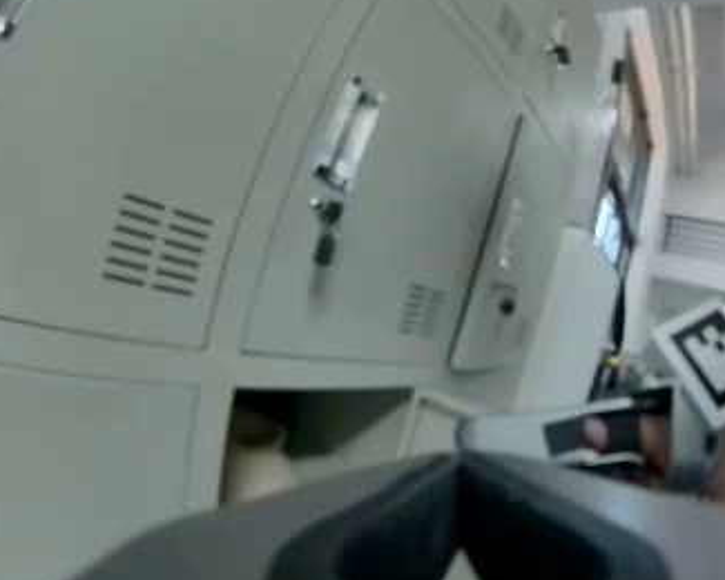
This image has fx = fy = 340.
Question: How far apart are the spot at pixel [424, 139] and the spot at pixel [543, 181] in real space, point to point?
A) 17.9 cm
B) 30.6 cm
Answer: B

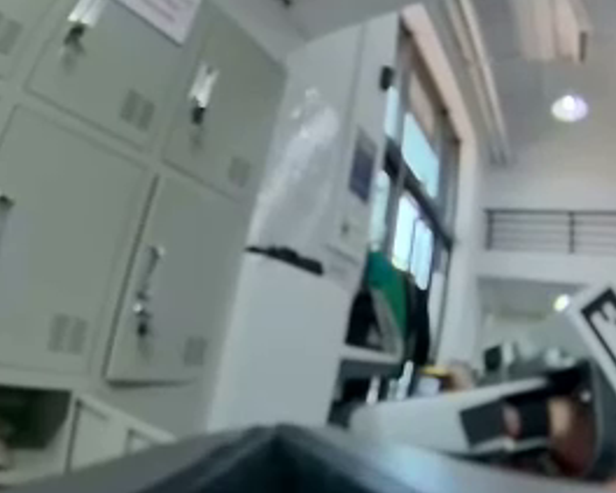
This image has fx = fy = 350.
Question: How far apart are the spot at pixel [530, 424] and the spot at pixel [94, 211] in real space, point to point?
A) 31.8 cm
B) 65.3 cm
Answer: B

